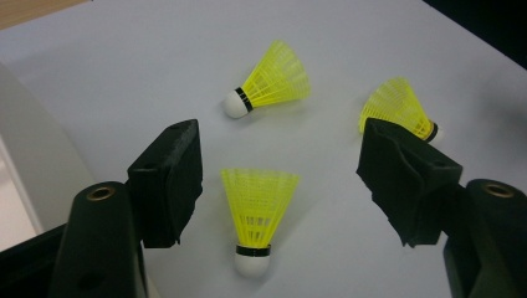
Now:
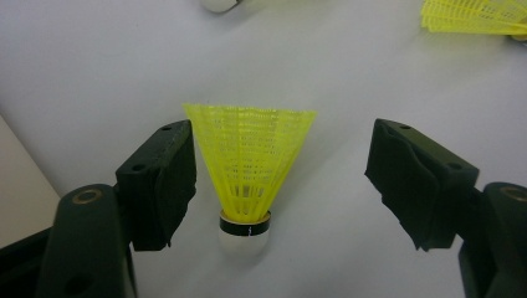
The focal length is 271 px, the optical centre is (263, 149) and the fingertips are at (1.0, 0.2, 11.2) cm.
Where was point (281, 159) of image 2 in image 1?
[280, 202]
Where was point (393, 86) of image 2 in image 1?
[346, 165]
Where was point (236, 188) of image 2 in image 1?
[250, 220]
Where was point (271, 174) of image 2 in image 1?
[274, 212]
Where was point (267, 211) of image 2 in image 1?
[269, 242]
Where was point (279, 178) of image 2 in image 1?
[278, 217]
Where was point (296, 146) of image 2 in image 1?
[290, 196]
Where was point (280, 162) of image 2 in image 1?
[279, 204]
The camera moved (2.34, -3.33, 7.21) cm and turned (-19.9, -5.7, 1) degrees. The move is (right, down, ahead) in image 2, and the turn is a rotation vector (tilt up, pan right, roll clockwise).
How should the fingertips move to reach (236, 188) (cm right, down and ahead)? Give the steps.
In image 1: (250, 220)
Lens distortion: small
Without the rotation = (250, 220) rotated by (19.9, 5.7, -1) degrees = (278, 124)
Disparity in y = 124 - 188 = -64 px
Pixels from centre = 124 - 149 = -25 px
Depth = (focal length · move down - pixels from centre · move ahead) / disparity = (271 · (-3.33) - (-25) · 7.21) / (-64) = (-902.43 - (-180.25)) / (-64) = -722.18 / (-64) = 11.3 cm
Right of the camera = (x - centre x) · depth / focal length = (236 - 263) · 11.3 / 271 = -1.1 cm
Down from the camera = (y - centre y) · depth / focal length = (188 - 149) · 11.3 / 271 = 1.6 cm
From the fingertips = (right, down, depth) - fingertips = (-1.1, 1.6, 11.3) - (1.0, 0.2, 11.2) = (-2.1, 1.4, 0.1) cm
Between the fingers? maybe
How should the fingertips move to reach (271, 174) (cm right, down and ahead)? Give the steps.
In image 1: (274, 212)
Lens distortion: small
Without the rotation = (274, 212) rotated by (19.9, 5.7, -1) degrees = (301, 116)
Disparity in y = 116 - 174 = -58 px
Pixels from centre = 116 - 149 = -33 px
Depth = (focal length · move down - pixels from centre · move ahead) / disparity = (271 · (-3.33) - (-33) · 7.21) / (-58) = (-902.43 - (-237.93)) / (-58) = -664.5 / (-58) = 11.5 cm
Right of the camera = (x - centre x) · depth / focal length = (271 - 263) · 11.5 / 271 = 0.3 cm
Down from the camera = (y - centre y) · depth / focal length = (174 - 149) · 11.5 / 271 = 1.1 cm
From the fingertips = (right, down, depth) - fingertips = (0.3, 1.1, 11.5) - (1.0, 0.2, 11.2) = (-0.7, 0.9, 0.3) cm
Between the fingers? yes
